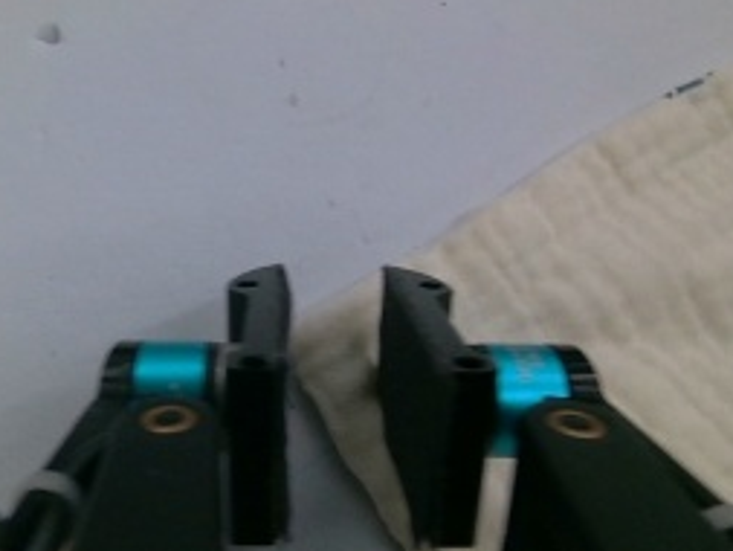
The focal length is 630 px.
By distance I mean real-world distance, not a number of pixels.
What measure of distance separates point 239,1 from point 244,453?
129 mm

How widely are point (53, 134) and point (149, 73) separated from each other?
0.090ft

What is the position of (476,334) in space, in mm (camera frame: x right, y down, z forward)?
(17, 10, 106)

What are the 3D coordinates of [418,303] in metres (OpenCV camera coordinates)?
(0.007, 0.004, 0.088)

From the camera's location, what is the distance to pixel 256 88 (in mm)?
145

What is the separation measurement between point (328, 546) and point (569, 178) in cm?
9.7

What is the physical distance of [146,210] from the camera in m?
0.122

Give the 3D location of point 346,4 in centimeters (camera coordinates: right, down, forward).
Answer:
(-0.6, -7.1, 16.8)

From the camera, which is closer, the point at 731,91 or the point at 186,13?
the point at 186,13

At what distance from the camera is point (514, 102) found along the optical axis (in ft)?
0.531

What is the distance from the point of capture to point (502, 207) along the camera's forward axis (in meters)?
0.138

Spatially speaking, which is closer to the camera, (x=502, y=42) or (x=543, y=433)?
(x=543, y=433)

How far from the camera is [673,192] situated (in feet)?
0.505

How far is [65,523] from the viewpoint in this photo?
0.056m

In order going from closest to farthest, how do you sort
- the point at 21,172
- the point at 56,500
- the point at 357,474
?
1. the point at 56,500
2. the point at 357,474
3. the point at 21,172

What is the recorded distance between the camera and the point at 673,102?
0.556 feet

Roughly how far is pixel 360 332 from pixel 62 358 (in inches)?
2.04

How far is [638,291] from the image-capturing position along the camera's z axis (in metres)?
0.118

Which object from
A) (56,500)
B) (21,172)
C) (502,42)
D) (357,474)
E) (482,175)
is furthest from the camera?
(502,42)

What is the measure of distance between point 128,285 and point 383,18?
10.1 centimetres

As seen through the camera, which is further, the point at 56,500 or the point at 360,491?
the point at 360,491

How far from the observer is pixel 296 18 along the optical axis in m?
0.161
